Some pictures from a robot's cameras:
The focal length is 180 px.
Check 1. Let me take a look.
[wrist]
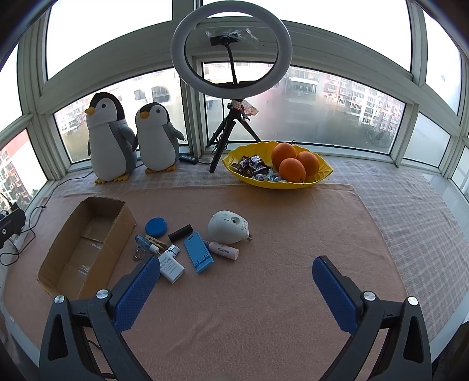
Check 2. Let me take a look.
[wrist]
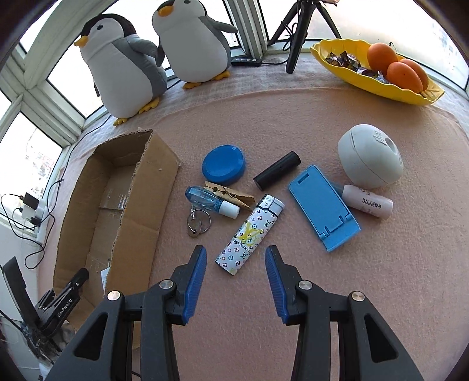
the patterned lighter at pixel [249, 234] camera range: 16.1 cm.
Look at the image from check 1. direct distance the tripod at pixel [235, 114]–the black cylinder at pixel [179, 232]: 32.8 cm.
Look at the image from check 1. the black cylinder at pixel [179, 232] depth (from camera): 35.0 cm.
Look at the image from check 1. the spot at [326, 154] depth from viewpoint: 60.5 cm.
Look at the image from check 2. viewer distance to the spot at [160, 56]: 25.5 cm.
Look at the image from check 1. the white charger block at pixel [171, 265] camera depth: 28.2 cm.
